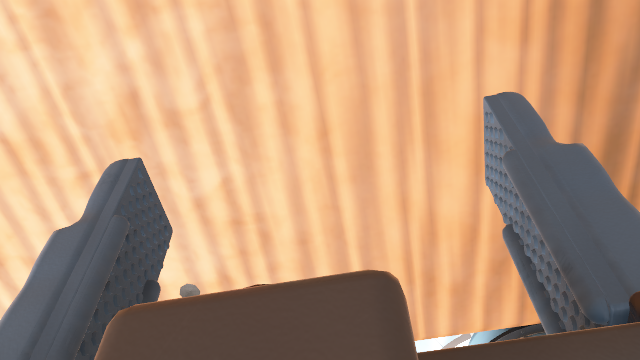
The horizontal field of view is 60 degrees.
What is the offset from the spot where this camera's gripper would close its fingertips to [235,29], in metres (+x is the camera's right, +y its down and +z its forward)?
(-0.050, -0.088, 0.176)

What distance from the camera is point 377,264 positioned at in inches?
17.58

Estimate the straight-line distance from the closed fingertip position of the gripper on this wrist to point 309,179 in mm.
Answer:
239

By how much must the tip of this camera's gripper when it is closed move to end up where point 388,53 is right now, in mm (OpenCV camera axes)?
(44, -76, 187)

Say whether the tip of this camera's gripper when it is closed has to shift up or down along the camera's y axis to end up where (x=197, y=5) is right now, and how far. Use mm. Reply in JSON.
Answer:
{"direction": "up", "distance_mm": 100}

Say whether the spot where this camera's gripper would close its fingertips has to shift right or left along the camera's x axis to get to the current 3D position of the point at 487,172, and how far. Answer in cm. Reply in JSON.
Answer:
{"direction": "right", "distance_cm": 4.8}

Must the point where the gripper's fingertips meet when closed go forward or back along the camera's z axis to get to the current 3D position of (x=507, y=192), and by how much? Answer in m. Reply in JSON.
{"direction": "back", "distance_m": 0.022}

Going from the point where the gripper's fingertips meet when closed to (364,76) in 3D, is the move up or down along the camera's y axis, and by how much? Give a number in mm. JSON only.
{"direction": "up", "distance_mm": 63}

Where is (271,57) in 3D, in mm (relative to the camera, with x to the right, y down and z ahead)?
(-30, -77, 345)

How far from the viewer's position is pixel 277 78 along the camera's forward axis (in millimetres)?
353

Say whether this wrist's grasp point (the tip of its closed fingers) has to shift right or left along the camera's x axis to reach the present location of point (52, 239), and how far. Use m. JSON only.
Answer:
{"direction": "left", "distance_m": 0.061}

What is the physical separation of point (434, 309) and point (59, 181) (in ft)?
1.046

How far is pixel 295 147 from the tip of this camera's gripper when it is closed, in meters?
0.225

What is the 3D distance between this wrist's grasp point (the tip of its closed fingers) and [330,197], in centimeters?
25.0

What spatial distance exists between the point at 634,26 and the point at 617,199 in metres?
0.290

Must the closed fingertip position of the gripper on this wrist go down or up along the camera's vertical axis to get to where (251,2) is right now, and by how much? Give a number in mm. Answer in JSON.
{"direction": "up", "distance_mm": 102}

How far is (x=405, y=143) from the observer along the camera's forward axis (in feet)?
1.255

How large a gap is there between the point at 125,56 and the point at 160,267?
22.7 centimetres

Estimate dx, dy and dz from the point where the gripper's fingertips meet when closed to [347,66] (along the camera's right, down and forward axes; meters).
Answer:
(0.018, -0.069, 0.191)

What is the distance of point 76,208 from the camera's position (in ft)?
1.335
